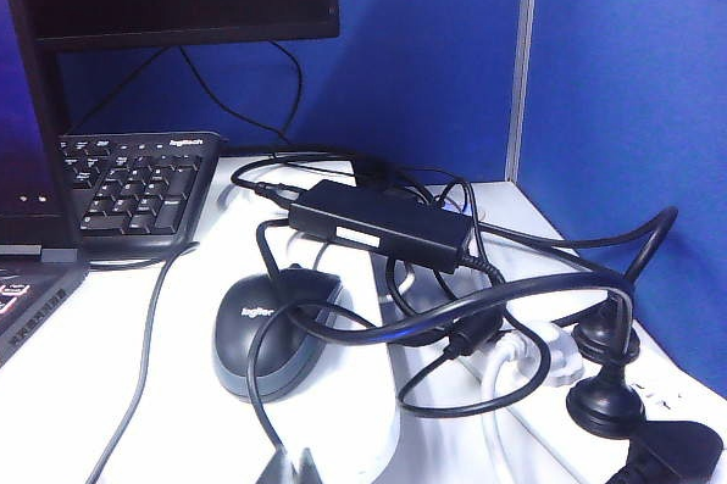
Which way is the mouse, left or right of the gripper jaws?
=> Left
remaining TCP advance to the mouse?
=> 136 mm
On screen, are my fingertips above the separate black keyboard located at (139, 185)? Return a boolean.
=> False
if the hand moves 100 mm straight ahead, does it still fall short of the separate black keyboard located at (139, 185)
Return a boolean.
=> True
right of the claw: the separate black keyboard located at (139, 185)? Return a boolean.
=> False
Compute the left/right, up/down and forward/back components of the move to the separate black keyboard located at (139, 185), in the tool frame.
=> 165 mm to the left, 119 mm down and 344 mm forward
